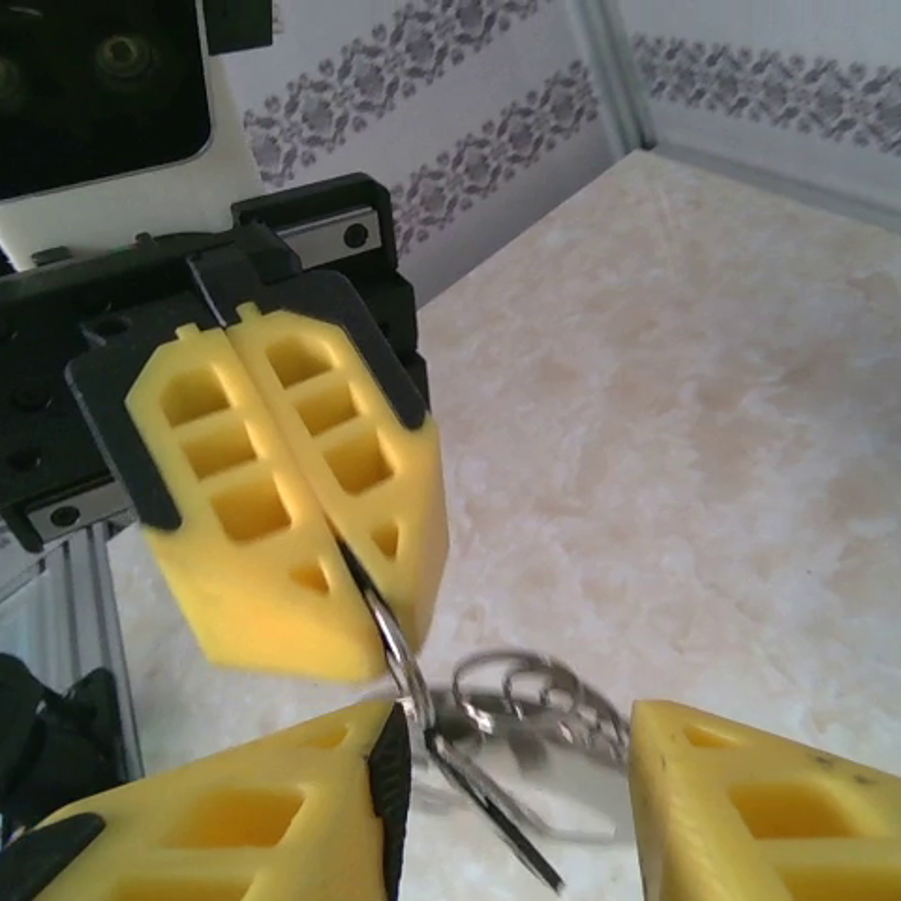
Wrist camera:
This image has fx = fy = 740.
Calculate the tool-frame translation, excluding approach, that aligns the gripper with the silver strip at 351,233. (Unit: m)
Left 0.038 m, then up 0.045 m
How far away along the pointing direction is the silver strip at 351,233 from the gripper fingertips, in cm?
10.8 cm
